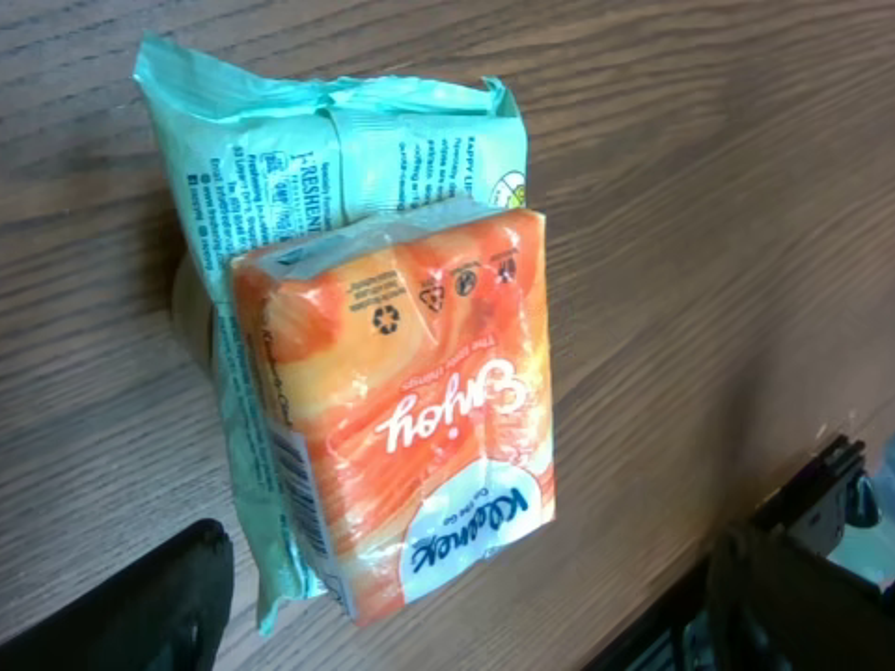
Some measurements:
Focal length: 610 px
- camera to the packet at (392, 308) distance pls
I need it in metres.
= 0.097
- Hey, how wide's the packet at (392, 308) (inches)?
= 2.1
